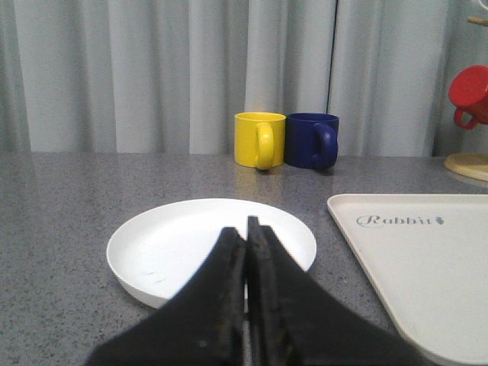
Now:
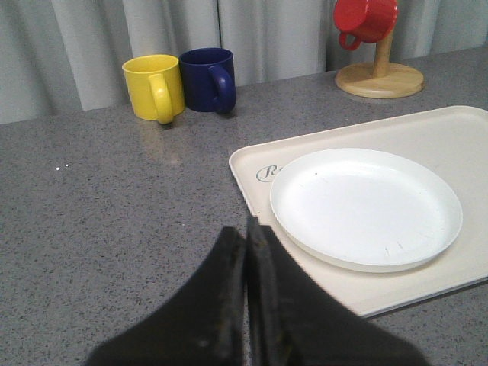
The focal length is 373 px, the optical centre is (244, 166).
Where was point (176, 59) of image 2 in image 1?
[284, 116]
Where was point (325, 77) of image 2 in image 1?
[433, 160]
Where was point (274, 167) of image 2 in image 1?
[377, 217]
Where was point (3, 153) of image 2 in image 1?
[115, 170]
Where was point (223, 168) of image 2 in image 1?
[319, 209]
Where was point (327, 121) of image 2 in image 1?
[436, 192]
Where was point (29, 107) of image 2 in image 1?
[145, 142]
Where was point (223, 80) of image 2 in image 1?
[327, 135]
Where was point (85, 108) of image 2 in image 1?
[191, 152]
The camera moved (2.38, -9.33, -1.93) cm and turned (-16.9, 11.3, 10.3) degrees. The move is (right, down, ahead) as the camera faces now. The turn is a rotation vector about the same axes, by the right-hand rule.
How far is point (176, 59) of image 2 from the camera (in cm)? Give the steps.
Match in image 1: (284, 116)
Lens distortion: small
Without the rotation = (284, 116) rotated by (16.9, -11.3, -10.3) degrees = (189, -4)
Disparity in y = -4 − 59 = -63 px
Pixels from centre = -4 − 166 = -170 px
Depth = (focal length × move down − pixels from centre × move ahead) ÷ disparity = (373 × (-9.33) − (-170) × (-1.93)) ÷ (-63) = (-3480.09 − 328.1) ÷ (-63) = -3808.19 ÷ (-63) = 60.4 cm
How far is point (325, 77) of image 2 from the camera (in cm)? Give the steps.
Match in image 1: (433, 160)
Lens distortion: small
Without the rotation = (433, 160) rotated by (16.9, -11.3, -10.3) degrees = (342, 24)
Disparity in y = 24 − 77 = -53 px
Pixels from centre = 24 − 166 = -142 px
Depth = (focal length × move down − pixels from centre × move ahead) ÷ disparity = (373 × (-9.33) − (-142) × (-1.93)) ÷ (-53) = (-3480.09 − 274.06) ÷ (-53) = -3754.15 ÷ (-53) = 70.8 cm
